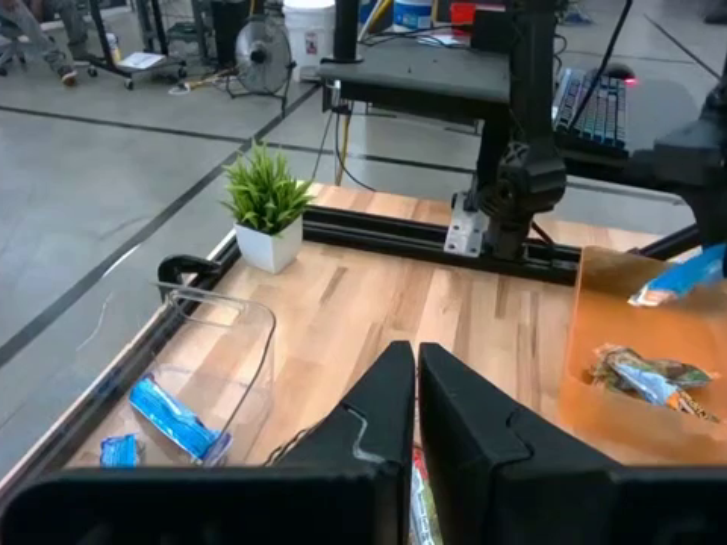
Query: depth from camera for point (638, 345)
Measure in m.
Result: Maybe 0.567 m.
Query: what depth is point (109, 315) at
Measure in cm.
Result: That's 187.7 cm.
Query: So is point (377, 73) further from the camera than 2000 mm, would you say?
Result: no
